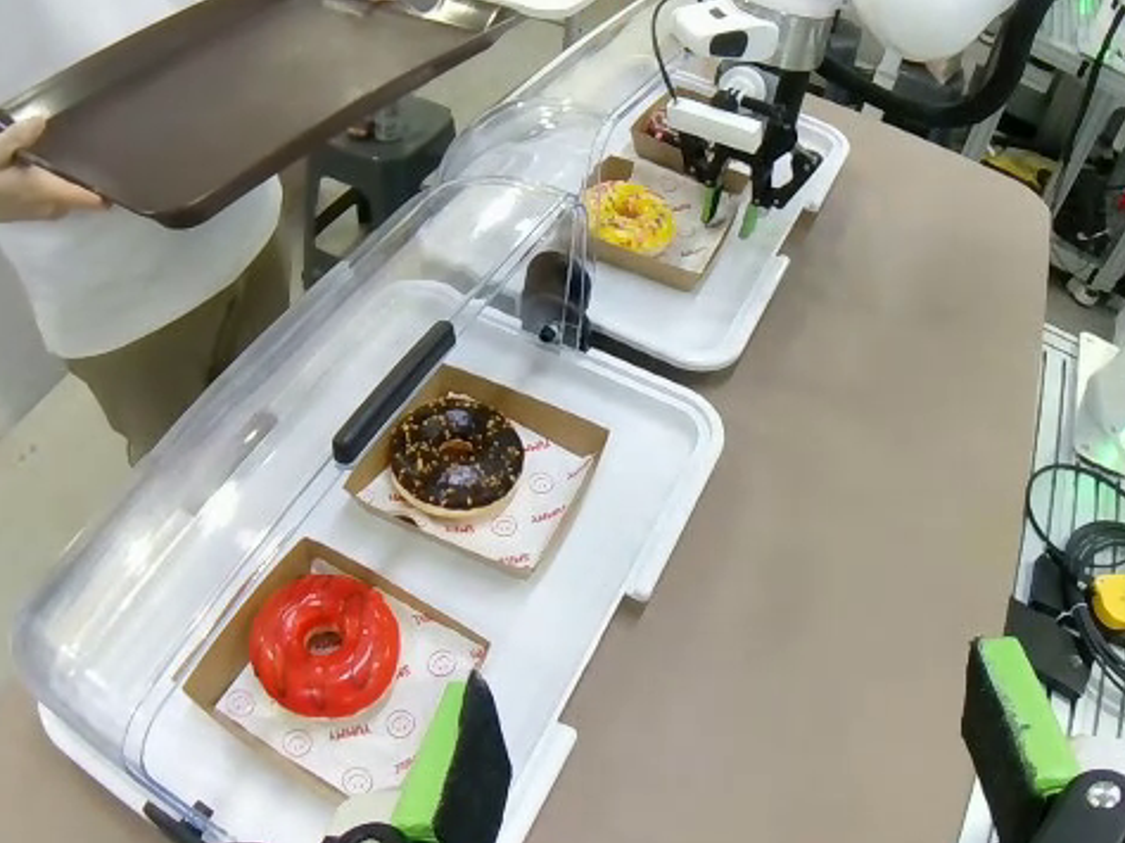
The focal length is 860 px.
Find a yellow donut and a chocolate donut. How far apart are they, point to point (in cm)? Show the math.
Yellow donut: at (627, 212), depth ≈ 77.7 cm
Chocolate donut: at (454, 449), depth ≈ 57.2 cm
Offset across the image ≈ 23.9 cm
Depth offset = 77.7 − 57.2 = 20.5 cm
Total distance = √(offset across the image² + depth offset²) = √(23.9² + 20.5²) = 31.5 cm
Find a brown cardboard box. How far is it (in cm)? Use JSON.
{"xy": [587, 438], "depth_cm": 61.9}
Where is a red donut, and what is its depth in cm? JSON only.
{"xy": [328, 632], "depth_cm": 48.5}
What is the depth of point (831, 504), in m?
0.648
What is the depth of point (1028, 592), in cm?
79.0
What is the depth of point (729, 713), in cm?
52.8
